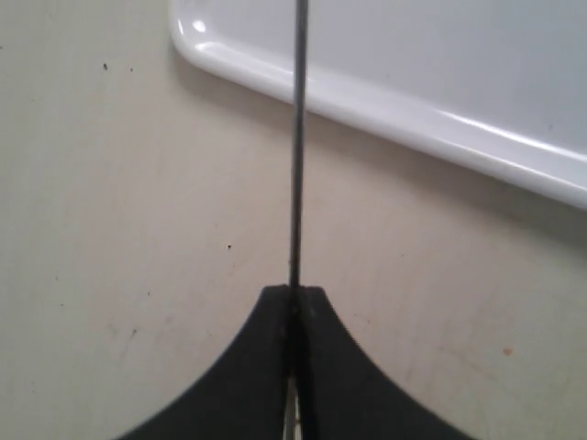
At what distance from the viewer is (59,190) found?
0.264 m

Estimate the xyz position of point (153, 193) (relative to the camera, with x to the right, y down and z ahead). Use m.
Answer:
(-0.072, -0.003, 0.235)

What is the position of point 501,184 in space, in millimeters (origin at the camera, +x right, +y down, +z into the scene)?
(78, -6, 169)

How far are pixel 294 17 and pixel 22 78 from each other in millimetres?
184

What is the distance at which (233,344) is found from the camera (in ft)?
0.284

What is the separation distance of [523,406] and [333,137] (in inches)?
4.90

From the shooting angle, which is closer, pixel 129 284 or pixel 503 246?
pixel 503 246

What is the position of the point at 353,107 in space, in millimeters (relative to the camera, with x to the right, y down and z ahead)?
(25, -38, 187)

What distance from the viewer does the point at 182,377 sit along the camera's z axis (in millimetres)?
223

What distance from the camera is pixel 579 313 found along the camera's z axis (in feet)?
0.515

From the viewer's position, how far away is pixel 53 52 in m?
0.271

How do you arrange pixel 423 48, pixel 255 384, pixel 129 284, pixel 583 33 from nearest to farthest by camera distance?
1. pixel 255 384
2. pixel 583 33
3. pixel 423 48
4. pixel 129 284

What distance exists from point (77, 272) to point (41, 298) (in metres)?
0.033

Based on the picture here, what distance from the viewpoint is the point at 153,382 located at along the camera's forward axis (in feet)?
0.754

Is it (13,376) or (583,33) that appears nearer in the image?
(583,33)

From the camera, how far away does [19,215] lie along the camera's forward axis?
27.7 centimetres

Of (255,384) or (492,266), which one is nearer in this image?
(255,384)

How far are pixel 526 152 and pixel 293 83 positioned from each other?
0.098 metres

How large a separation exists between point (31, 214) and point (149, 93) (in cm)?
10.9

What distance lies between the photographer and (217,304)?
216 mm

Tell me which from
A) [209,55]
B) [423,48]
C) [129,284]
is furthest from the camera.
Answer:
[129,284]

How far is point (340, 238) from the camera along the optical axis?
19.3cm
